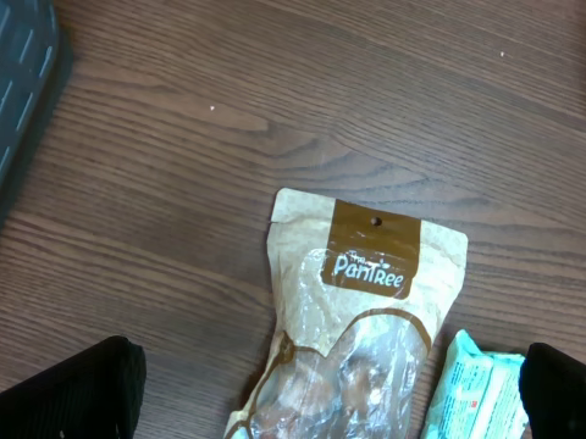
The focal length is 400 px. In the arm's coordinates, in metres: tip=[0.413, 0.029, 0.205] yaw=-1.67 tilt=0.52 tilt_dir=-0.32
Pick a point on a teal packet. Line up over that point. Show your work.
Teal packet: pixel (477, 412)
Spot straight below the gripper: (295, 281)
Offset right in the image ~ 0.134 m
Offset up in the image ~ -0.097 m
Image right, in the arm's axes = (cos(yaw), sin(yaw)) = (cos(-1.67), sin(-1.67)) = (-0.099, -0.995)
Image up, in the arm's axes = (-sin(yaw), cos(yaw)) = (0.995, -0.099)
Move = offset right * image right + offset up * image up = 0.134 * (-0.099, -0.995) + (-0.097) * (0.995, -0.099) = (-0.110, -0.124) m
Target = tip + move = (0.413, 0.029) + (-0.110, -0.124) = (0.303, -0.095) m
Distance to move = sqrt((-0.110)**2 + (-0.124)**2) = 0.166 m
Lined up already (within 0.02 m)? 0.166 >= 0.02, so no
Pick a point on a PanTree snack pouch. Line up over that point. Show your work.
PanTree snack pouch: pixel (369, 264)
Spot straight below the gripper: (295, 281)
Offset right in the image ~ 0.052 m
Offset up in the image ~ 0.012 m
Image right, in the arm's axes = (cos(yaw), sin(yaw)) = (cos(-1.67), sin(-1.67)) = (-0.099, -0.995)
Image up, in the arm's axes = (-sin(yaw), cos(yaw)) = (0.995, -0.099)
Move = offset right * image right + offset up * image up = 0.052 * (-0.099, -0.995) + 0.012 * (0.995, -0.099) = (0.007, -0.053) m
Target = tip + move = (0.413, 0.029) + (0.007, -0.053) = (0.420, -0.024) m
Distance to move = sqrt(0.007**2 + (-0.053)**2) = 0.053 m
Lined up already (within 0.02 m)? 0.053 >= 0.02, so no
